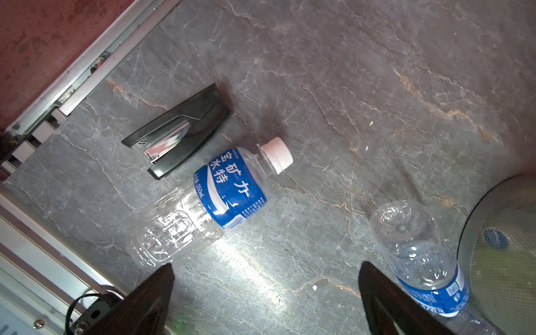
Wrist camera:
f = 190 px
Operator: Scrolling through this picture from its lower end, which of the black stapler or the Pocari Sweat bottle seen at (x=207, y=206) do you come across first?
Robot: the Pocari Sweat bottle
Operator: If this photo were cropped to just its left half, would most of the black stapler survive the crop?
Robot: yes
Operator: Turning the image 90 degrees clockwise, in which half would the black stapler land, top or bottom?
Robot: top
